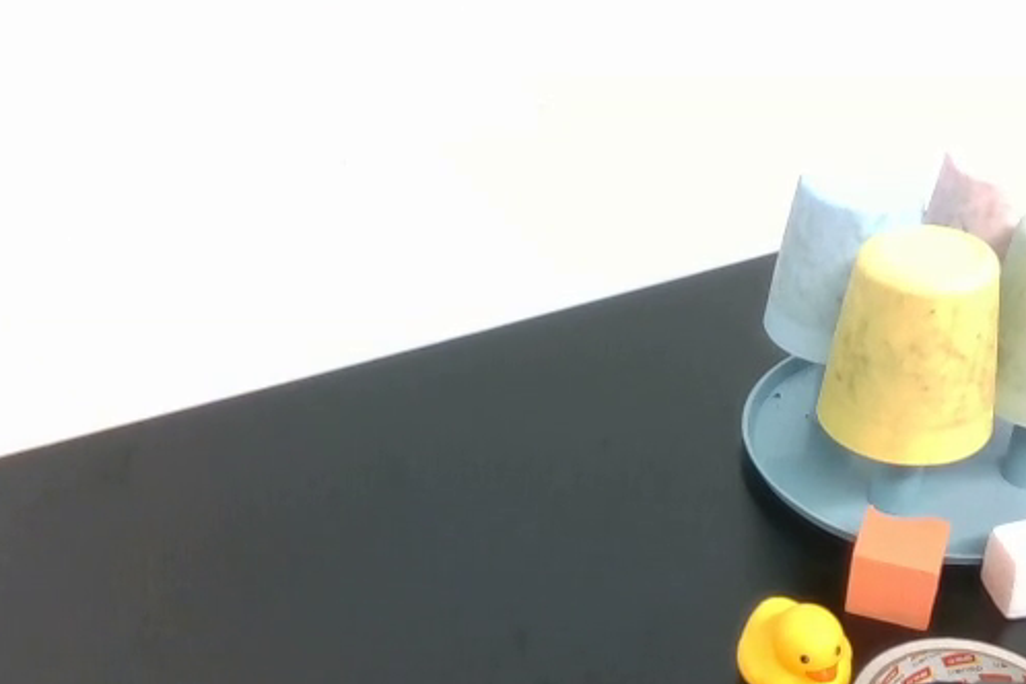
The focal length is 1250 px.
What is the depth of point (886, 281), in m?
0.55
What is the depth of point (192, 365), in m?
0.66
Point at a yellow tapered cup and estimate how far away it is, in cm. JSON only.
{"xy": [907, 398], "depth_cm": 56.1}
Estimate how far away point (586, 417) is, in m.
0.68
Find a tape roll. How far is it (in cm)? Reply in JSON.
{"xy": [934, 660], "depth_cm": 53.1}
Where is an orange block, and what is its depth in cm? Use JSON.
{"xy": [897, 557], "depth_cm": 55.2}
